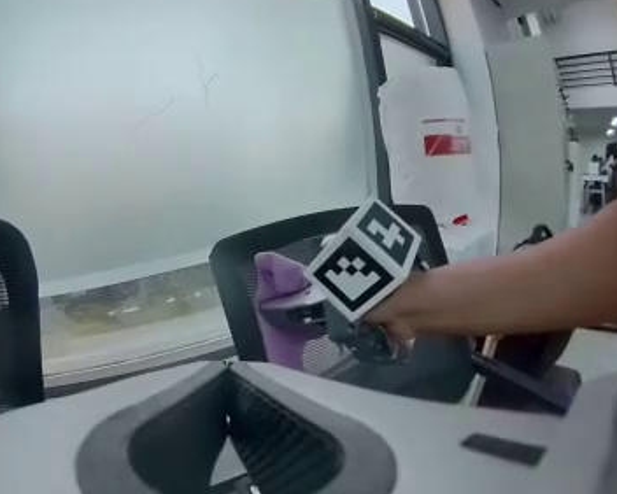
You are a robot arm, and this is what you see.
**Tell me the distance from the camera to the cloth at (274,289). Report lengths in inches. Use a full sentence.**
The cloth at (274,289) lies at roughly 12.9 inches from the camera.

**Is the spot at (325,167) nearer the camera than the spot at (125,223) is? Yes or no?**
No

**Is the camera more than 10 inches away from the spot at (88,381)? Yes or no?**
Yes

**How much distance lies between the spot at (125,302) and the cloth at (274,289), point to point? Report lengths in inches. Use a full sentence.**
The segment joining the spot at (125,302) and the cloth at (274,289) has a length of 29.6 inches.

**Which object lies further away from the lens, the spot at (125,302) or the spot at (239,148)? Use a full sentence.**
Looking at the spot at (125,302) and the spot at (239,148), the one further back is the spot at (239,148).

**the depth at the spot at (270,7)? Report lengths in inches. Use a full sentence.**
The spot at (270,7) sits 35.9 inches from the camera.

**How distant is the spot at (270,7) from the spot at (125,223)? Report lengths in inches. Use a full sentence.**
Measured point to point, the spot at (125,223) and the spot at (270,7) are 44.0 inches apart.

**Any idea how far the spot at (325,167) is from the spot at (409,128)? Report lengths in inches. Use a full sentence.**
A straight line from the spot at (325,167) to the spot at (409,128) would be 19.3 inches long.

